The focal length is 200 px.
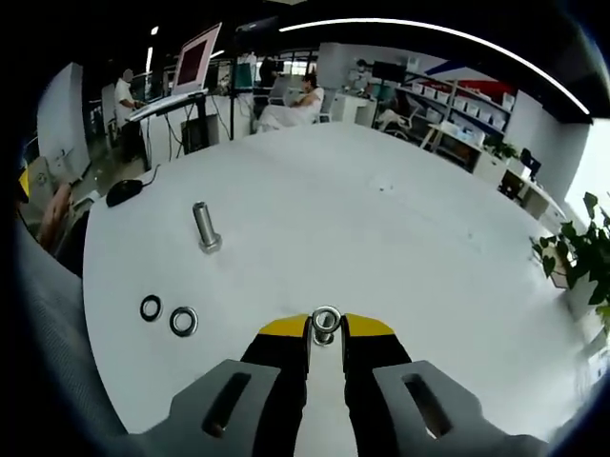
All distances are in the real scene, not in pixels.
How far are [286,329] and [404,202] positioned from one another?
37.8cm

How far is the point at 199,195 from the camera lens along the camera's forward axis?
327mm

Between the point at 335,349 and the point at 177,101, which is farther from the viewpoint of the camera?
the point at 177,101

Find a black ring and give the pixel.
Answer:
(151, 307)

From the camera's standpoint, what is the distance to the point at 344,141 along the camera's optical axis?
661 millimetres

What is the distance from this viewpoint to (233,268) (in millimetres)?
225

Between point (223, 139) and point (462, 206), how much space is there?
2.185m

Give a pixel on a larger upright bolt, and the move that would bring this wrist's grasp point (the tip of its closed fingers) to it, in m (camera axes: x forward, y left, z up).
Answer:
[204, 227], offset (0.089, 0.150, 0.055)

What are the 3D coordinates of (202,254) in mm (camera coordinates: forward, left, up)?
(232, 153, -37)

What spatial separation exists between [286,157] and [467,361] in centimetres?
54.2

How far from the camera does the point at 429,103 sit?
3730 mm

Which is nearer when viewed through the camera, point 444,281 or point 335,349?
point 335,349

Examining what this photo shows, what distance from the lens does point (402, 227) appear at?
32.9cm

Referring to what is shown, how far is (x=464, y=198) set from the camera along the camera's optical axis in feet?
1.567

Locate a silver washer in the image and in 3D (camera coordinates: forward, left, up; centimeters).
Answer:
[183, 321], at (16.0, 14.4, -10.0)

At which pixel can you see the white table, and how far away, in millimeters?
(400, 219), 345 millimeters

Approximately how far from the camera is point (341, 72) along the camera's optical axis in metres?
4.478

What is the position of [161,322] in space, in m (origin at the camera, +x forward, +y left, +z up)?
(0.151, 0.172, -0.104)

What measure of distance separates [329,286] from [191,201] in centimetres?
28.2

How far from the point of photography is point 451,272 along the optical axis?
0.260 metres
